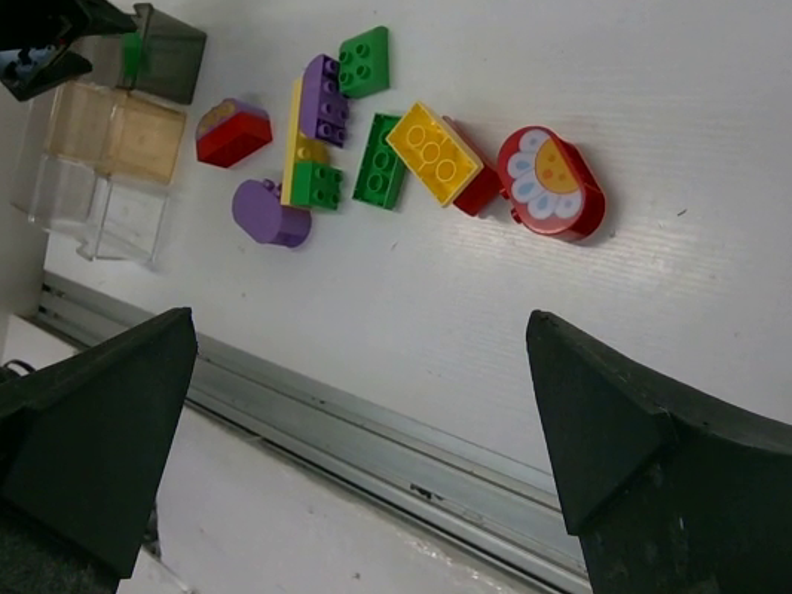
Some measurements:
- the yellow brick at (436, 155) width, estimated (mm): 35
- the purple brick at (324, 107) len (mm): 60
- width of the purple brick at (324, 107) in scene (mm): 35
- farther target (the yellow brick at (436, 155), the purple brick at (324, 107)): purple brick
